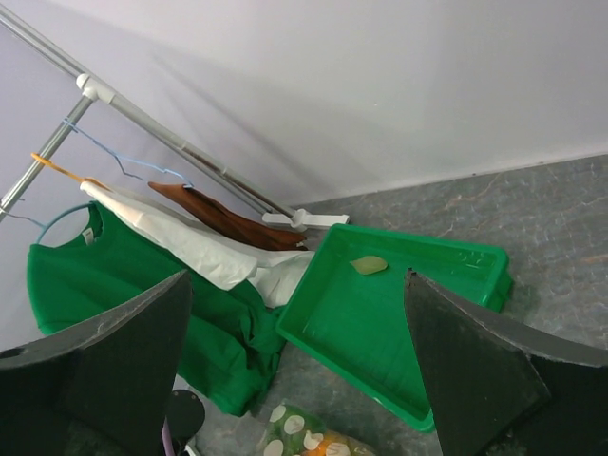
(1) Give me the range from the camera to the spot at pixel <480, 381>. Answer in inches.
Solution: It's about 3.4 inches away.
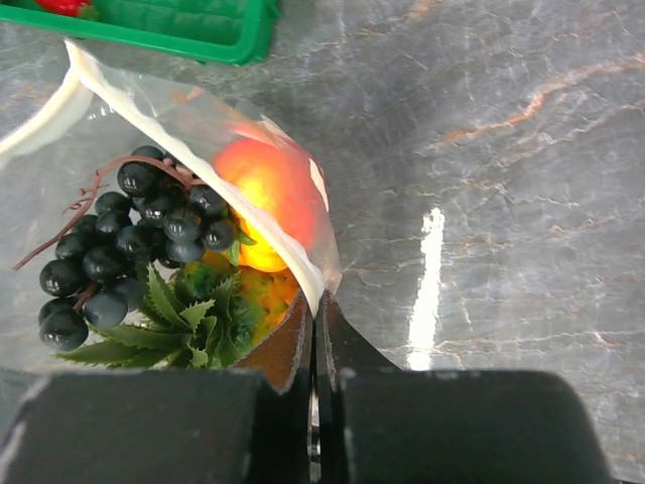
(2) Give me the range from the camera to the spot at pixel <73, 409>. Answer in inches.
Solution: It's about 1.3 inches away.
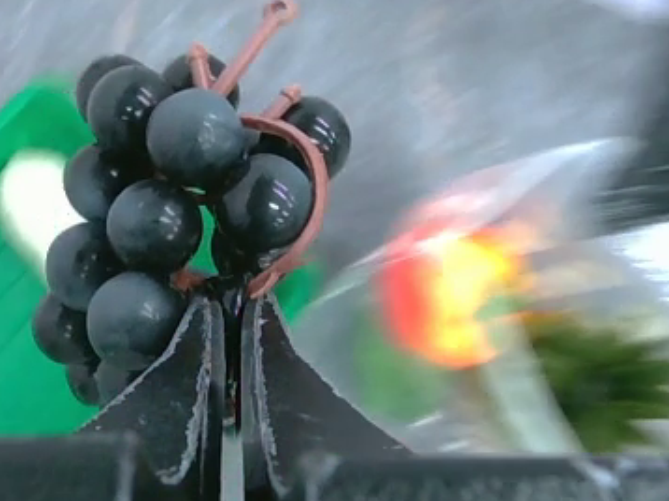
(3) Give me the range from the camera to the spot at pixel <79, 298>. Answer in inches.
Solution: It's about 5.7 inches away.
